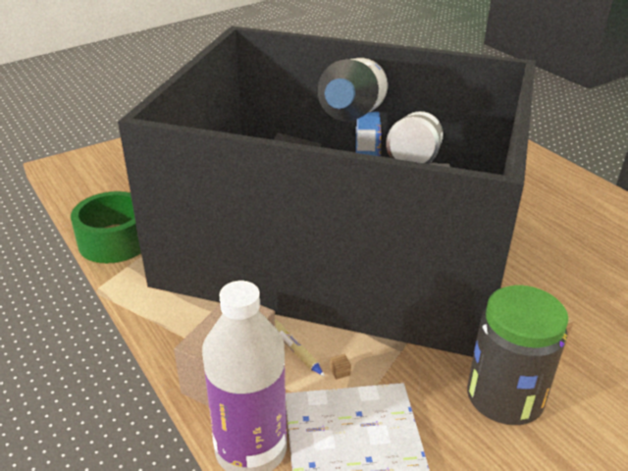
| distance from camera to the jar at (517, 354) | 59 centimeters |
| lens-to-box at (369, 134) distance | 82 centimeters |
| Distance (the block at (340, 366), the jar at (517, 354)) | 18 centimeters |
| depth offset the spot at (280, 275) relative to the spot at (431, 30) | -315 centimeters |
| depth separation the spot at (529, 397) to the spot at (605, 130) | 228 centimeters |
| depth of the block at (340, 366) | 69 centimeters |
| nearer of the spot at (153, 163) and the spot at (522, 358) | the spot at (522, 358) |
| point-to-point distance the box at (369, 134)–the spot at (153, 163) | 27 centimeters |
